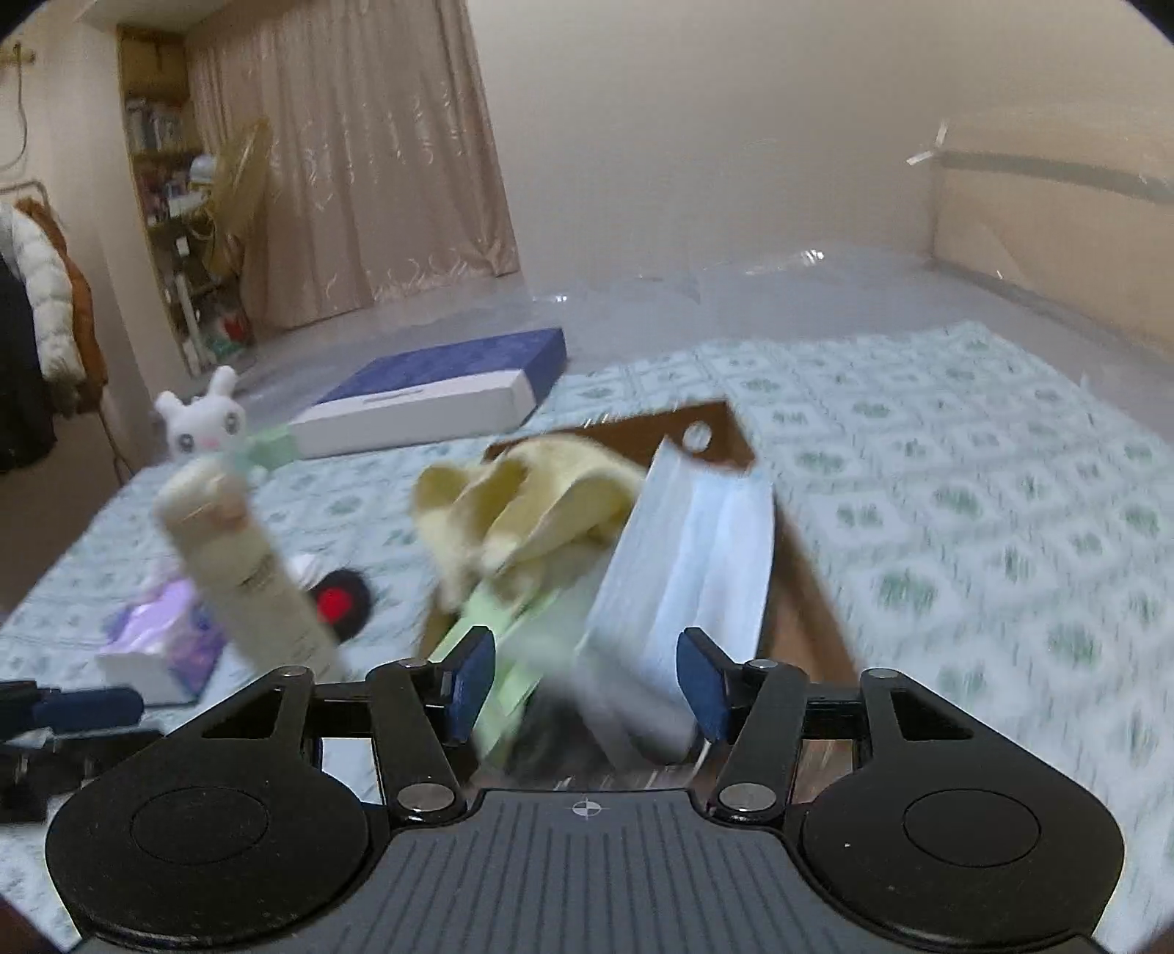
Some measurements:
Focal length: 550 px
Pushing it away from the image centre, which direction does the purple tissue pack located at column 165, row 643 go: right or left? left
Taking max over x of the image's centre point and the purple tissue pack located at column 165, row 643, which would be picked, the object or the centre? the centre
